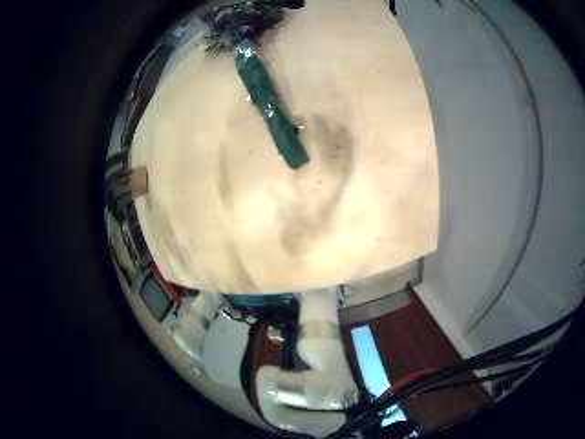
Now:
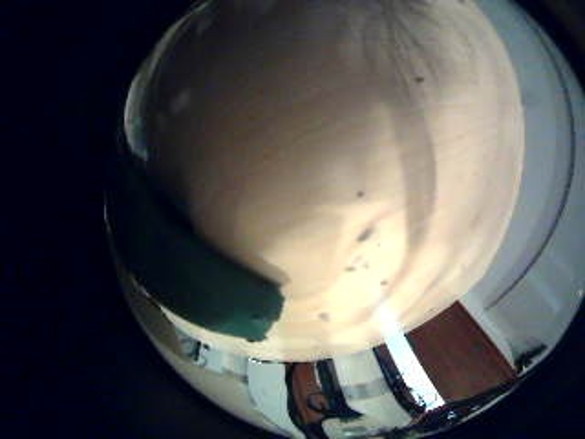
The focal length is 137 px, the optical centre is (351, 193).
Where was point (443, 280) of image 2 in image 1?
[372, 197]
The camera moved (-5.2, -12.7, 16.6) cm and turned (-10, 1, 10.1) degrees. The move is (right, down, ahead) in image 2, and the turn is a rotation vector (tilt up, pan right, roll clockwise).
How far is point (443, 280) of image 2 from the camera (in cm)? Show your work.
Match in image 1: (372, 197)
Lens distortion: too large to triangulate
Depth ≈ 9.8 cm
